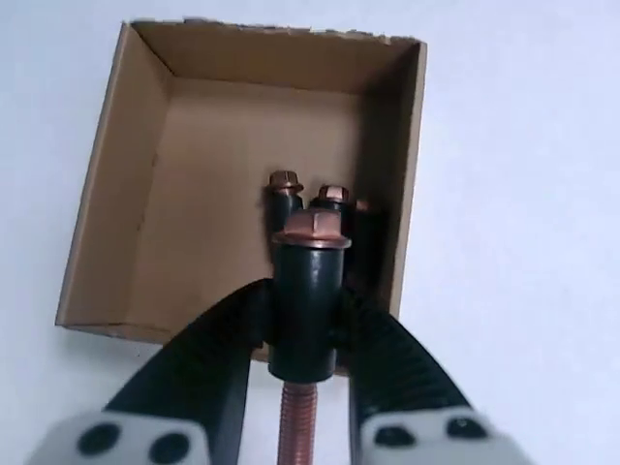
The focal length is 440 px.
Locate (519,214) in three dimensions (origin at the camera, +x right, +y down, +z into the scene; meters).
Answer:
(0.109, -0.010, 0.237)

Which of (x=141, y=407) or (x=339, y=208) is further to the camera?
(x=339, y=208)

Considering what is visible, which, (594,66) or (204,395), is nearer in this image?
(204,395)

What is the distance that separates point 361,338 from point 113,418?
0.191 feet

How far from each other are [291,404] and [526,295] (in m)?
0.155

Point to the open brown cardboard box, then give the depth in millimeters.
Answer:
(121, 213), 236 millimeters

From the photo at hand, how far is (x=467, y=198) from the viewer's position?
24.2cm

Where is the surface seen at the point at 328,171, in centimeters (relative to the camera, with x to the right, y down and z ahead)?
(0.6, -3.5, 25.1)

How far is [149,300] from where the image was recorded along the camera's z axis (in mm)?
248

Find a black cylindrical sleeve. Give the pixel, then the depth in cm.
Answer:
(306,334), 12.5 cm

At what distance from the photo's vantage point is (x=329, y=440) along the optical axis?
0.735 ft

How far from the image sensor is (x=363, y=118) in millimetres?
255

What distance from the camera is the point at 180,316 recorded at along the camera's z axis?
0.801 feet

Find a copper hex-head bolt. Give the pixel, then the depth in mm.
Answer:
(312, 228), 126 mm

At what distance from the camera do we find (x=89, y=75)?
28.3 cm

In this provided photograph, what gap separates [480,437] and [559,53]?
0.250 metres

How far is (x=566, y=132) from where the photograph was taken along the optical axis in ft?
0.798

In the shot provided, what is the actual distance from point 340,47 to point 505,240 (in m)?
0.133

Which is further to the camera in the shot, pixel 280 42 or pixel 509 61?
pixel 509 61

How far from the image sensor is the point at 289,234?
12.7cm
